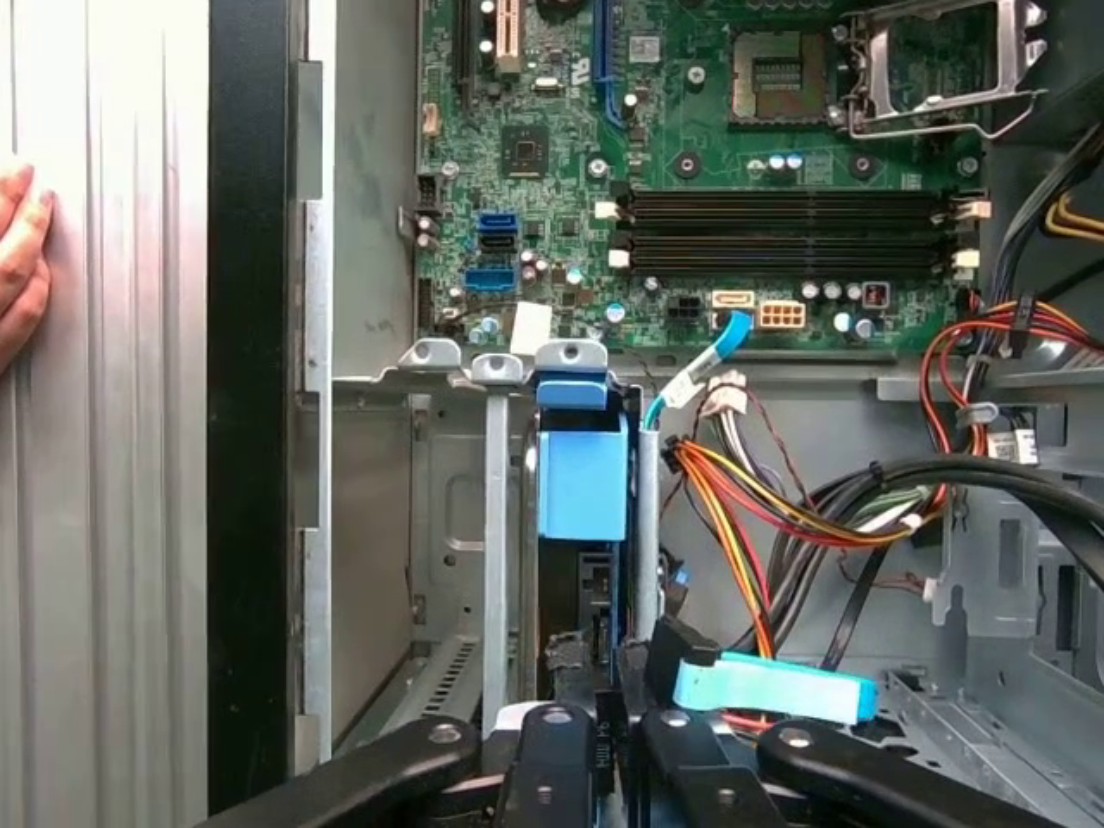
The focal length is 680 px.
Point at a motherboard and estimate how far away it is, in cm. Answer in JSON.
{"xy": [642, 168], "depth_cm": 29.9}
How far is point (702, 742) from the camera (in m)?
0.102
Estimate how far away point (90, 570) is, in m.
0.340
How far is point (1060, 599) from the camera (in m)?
0.293
